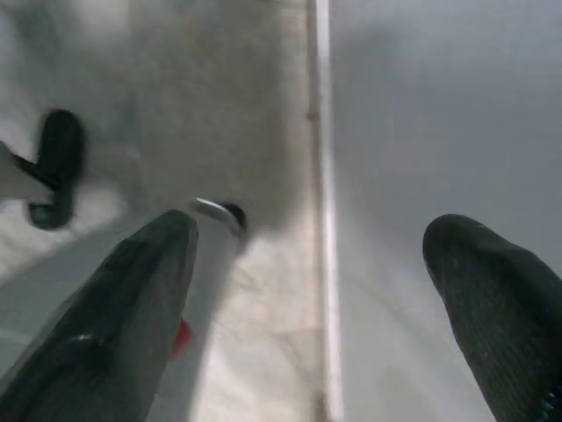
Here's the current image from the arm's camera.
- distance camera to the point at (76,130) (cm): 57.4
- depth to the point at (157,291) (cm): 6.9
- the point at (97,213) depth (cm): 59.8
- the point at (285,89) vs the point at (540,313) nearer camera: point at (540,313)
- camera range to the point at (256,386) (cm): 65.1
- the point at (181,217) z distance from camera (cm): 9.3
